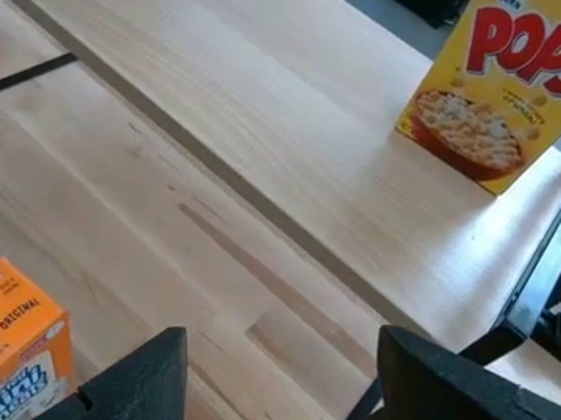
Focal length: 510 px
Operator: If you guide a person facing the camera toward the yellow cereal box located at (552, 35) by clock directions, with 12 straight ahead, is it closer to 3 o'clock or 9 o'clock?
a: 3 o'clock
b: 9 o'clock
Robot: b
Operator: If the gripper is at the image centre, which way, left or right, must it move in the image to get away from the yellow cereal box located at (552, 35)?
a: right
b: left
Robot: b
